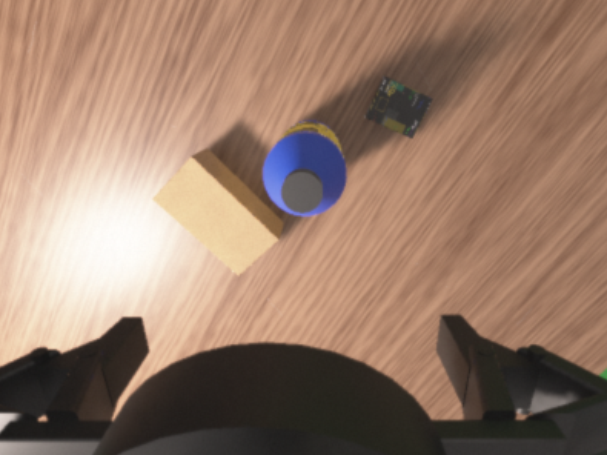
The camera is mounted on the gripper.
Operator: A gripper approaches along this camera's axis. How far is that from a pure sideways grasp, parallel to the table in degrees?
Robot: 69
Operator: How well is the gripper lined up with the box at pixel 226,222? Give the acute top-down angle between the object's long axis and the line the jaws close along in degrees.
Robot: 48
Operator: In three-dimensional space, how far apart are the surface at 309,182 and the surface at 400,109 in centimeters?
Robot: 18
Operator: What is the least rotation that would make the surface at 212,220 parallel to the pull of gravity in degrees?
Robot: 90
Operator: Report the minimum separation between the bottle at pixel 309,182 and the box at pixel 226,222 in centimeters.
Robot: 5
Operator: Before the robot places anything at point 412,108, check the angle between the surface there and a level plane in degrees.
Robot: 0
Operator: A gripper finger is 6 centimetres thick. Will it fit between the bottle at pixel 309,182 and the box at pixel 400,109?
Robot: No
